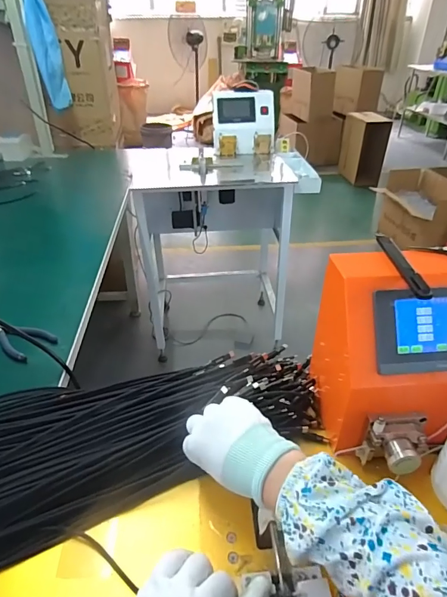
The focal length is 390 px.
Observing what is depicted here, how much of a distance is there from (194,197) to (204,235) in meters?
0.171

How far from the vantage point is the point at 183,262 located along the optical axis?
7.539 ft

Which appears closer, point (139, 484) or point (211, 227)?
point (139, 484)

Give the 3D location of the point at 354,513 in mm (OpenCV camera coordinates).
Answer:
(95, 154, 275)

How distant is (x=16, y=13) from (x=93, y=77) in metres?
0.294

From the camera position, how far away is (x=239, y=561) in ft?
1.164

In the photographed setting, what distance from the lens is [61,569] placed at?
0.353 metres

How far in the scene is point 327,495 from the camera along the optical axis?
287mm

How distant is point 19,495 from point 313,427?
0.321m

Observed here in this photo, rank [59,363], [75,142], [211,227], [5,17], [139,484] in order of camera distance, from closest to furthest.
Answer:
1. [139,484]
2. [59,363]
3. [5,17]
4. [75,142]
5. [211,227]

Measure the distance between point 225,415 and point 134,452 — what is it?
4.66 inches

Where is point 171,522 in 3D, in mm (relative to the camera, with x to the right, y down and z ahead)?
(-71, 308, 534)

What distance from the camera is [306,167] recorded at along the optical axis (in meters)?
1.424

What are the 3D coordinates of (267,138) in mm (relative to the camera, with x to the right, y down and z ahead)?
(164, -584, 1434)

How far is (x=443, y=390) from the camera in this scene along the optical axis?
0.384 meters

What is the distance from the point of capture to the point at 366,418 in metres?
0.412

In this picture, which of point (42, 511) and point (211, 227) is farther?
point (211, 227)

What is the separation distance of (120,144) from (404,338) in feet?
5.411

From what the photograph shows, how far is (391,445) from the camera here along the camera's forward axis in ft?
1.325

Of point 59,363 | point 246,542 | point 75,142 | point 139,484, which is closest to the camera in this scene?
point 246,542

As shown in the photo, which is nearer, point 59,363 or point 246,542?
point 246,542

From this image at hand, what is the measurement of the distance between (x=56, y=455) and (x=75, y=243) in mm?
1361

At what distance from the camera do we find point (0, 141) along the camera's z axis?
1.400 meters
